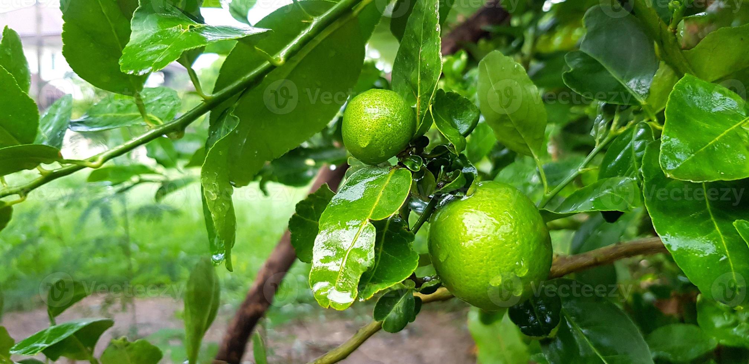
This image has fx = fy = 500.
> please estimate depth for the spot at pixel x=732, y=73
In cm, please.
approximately 23.6 cm
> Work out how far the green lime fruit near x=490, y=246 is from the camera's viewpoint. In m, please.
approximately 0.191 m
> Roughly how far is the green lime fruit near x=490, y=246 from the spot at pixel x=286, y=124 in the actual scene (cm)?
approximately 13.1 cm
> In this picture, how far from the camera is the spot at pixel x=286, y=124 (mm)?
approximately 267 mm
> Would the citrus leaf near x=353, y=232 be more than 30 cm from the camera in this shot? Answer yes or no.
no
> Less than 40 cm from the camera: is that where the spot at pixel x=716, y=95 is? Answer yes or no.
yes
